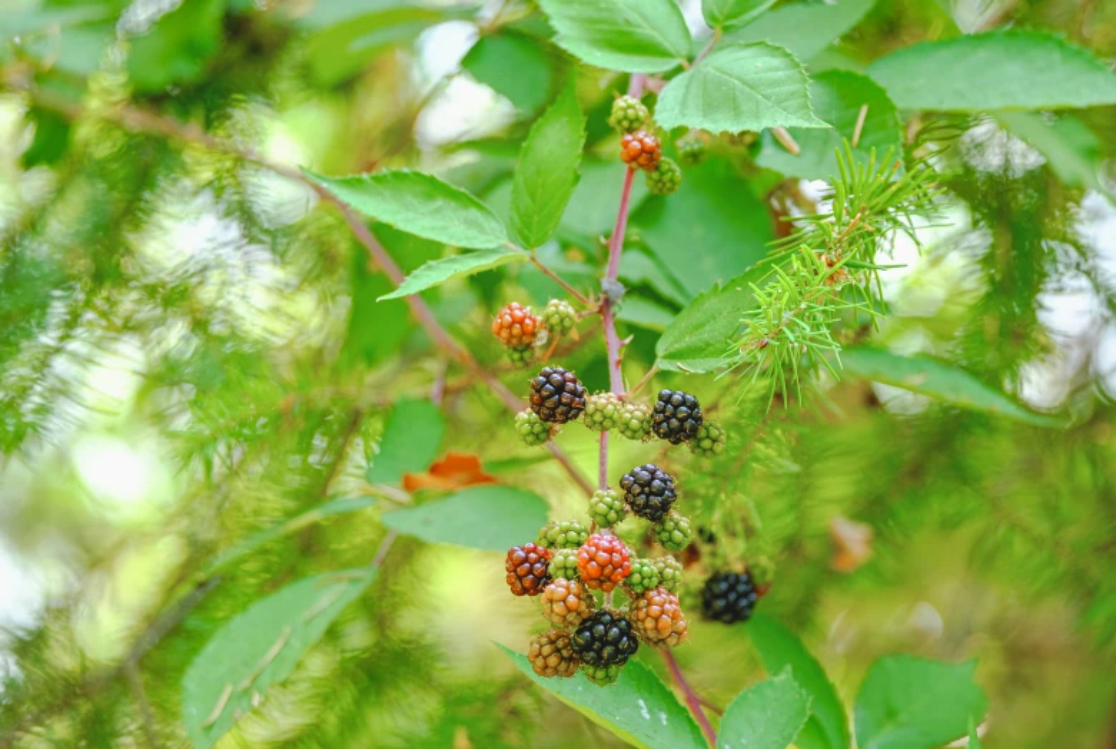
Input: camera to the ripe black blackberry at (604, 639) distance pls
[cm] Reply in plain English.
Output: The camera is 28.4 cm from the ripe black blackberry at (604, 639).
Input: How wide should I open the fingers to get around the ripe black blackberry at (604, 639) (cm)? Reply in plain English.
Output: Close to 1.5 cm.
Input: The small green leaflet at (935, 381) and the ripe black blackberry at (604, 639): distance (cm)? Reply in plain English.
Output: The distance is about 14.5 cm.
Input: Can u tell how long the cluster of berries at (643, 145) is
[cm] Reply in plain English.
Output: 2.9 cm.
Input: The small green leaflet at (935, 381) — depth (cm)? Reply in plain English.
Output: Around 37.2 cm.
